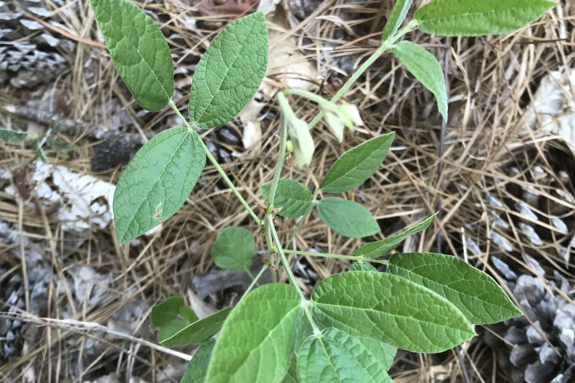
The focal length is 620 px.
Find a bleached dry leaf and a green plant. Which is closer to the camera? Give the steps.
Bleached dry leaf: at (70, 195), depth ≈ 34.1 cm
Green plant: at (341, 303), depth ≈ 18.4 cm
Comparison: 18.4 < 34.1
Answer: green plant
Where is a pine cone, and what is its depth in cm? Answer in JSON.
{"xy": [553, 348], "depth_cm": 30.4}
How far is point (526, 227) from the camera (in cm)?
33.8
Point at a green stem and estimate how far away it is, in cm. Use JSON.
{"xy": [217, 166], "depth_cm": 21.4}
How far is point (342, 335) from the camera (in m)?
0.178
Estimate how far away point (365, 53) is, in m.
0.350
